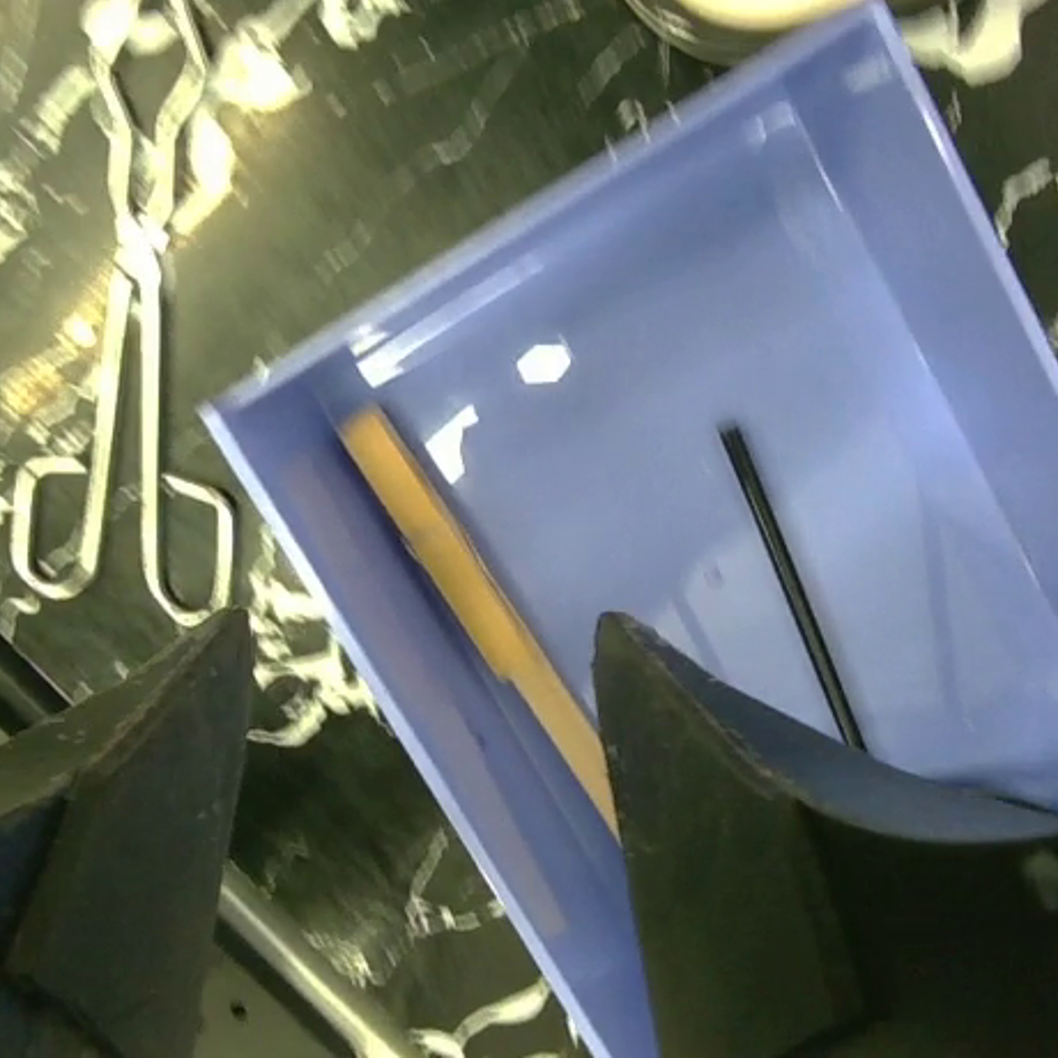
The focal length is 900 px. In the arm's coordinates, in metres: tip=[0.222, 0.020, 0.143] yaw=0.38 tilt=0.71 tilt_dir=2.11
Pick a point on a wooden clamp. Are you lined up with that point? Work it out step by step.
Wooden clamp: at (470, 601)
Going straight down, the gripper lands at: (483, 507)
Gap right in the image: about -0.003 m
Gap up in the image: about -0.026 m
Image right, in the arm's axes = (cos(yaw), sin(yaw)) = (cos(0.38), sin(0.38)) = (0.929, 0.371)
Image up, in the arm's axes = (-sin(yaw), cos(yaw)) = (-0.371, 0.929)
Move = gap right * image right + gap up * image up = -0.003 * (0.929, 0.371) + (-0.026) * (-0.371, 0.929) = (0.007, -0.025) m
Target = tip + move = (0.222, 0.020) + (0.007, -0.025) = (0.229, -0.005) m
Distance to move = sqrt(0.007^2 + (-0.025)^2) = 0.026 m
Lined up (within 0.02 m)? 0.026 >= 0.02, so no
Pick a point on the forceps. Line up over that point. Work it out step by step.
Forceps: at (136, 300)
Going straight down, the gripper lands at: (483, 507)
Gap right in the image: about -0.112 m
Gap up in the image: about 0.065 m
Image right, in the arm's axes = (cos(yaw), sin(yaw)) = (cos(0.38), sin(0.38)) = (0.929, 0.371)
Image up, in the arm's axes = (-sin(yaw), cos(yaw)) = (-0.371, 0.929)
Move = gap right * image right + gap up * image up = -0.112 * (0.929, 0.371) + 0.065 * (-0.371, 0.929) = (-0.128, 0.019) m
Target = tip + move = (0.222, 0.020) + (-0.128, 0.019) = (0.094, 0.039) m
Distance to move = sqrt((-0.128)^2 + 0.019^2) = 0.129 m
Lined up before the move (within 0.02 m)? 0.129 >= 0.02, so no
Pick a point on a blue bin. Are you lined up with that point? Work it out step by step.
Blue bin: at (976, 256)
Going straight down, the gripper lands at: (483, 507)
Gap right in the image: about 0.107 m
Gap up in the image: about 0.066 m
Image right, in the arm's axes = (cos(yaw), sin(yaw)) = (cos(0.38), sin(0.38)) = (0.929, 0.371)
Image up, in the arm's axes = (-sin(yaw), cos(yaw)) = (-0.371, 0.929)
Move = gap right * image right + gap up * image up = 0.107 * (0.929, 0.371) + 0.066 * (-0.371, 0.929) = (0.075, 0.101) m
Target = tip + move = (0.222, 0.020) + (0.075, 0.101) = (0.297, 0.121) m
Distance to move = sqrt(0.075^2 + 0.101^2) = 0.126 m
Lined up (within 0.02 m)? 0.126 >= 0.02, so no
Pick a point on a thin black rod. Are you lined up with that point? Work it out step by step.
Thin black rod: at (792, 587)
Going straight down, the gripper lands at: (483, 507)
Gap right in the image: about 0.092 m
Gap up in the image: about -0.021 m
Image right, in the arm's axes = (cos(yaw), sin(yaw)) = (cos(0.38), sin(0.38)) = (0.929, 0.371)
Image up, in the arm's axes = (-sin(yaw), cos(yaw)) = (-0.371, 0.929)
Move = gap right * image right + gap up * image up = 0.092 * (0.929, 0.371) + (-0.021) * (-0.371, 0.929) = (0.093, 0.015) m
Target = tip + move = (0.222, 0.020) + (0.093, 0.015) = (0.315, 0.035) m
Distance to move = sqrt(0.093^2 + 0.015^2) = 0.094 m
Lined up (within 0.02 m)? 0.094 >= 0.02, so no
